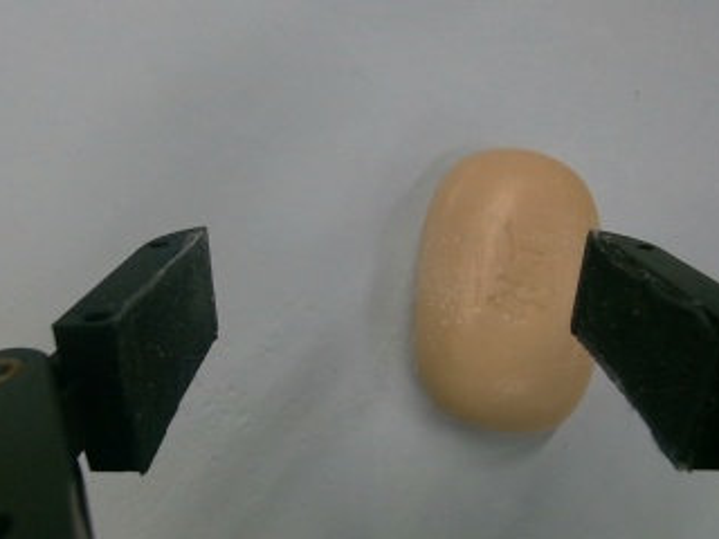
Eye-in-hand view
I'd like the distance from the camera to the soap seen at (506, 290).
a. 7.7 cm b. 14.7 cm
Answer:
b.
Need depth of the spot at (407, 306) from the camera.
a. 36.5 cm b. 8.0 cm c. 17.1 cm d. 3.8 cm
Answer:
c.
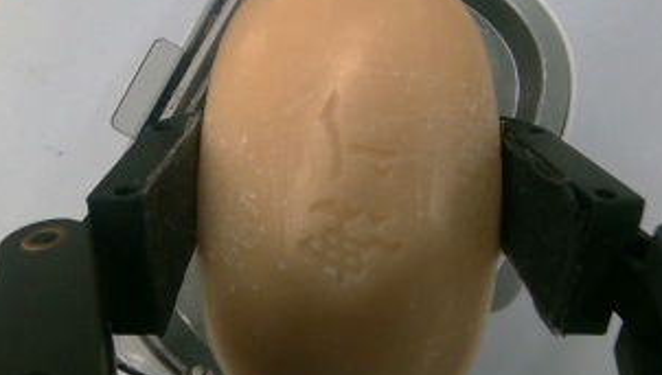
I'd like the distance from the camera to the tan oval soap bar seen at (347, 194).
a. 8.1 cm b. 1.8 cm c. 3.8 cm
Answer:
a.
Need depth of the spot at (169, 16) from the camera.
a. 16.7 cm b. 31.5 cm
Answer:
a.
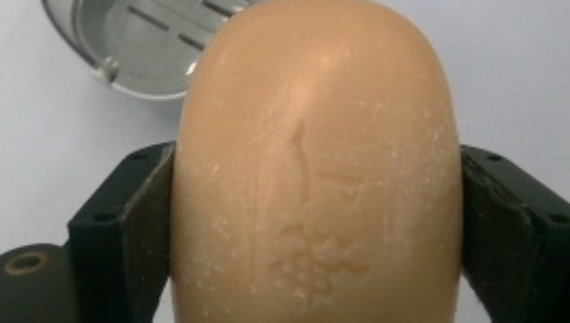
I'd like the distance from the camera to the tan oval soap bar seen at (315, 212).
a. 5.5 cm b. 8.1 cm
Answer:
b.
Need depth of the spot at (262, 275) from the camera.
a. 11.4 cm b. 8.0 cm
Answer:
b.
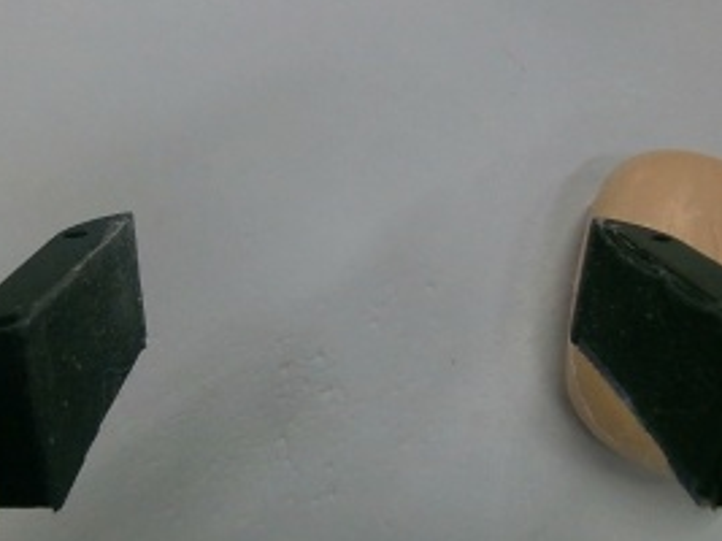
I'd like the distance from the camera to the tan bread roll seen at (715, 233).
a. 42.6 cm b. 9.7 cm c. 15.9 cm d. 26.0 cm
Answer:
c.
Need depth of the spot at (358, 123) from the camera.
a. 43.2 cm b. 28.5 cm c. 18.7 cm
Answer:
c.
